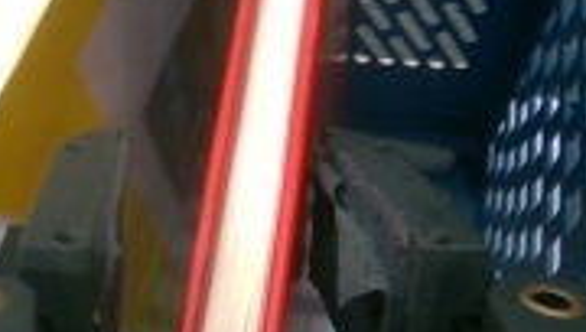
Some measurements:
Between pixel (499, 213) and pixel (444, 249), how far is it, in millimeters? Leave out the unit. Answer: 239
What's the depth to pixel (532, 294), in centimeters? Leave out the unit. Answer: 7.7
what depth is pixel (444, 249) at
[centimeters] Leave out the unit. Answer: 7.7
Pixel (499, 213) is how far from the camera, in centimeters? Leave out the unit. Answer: 30.6
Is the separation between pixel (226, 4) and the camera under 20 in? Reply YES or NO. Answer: YES
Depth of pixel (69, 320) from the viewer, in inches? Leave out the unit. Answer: 2.8
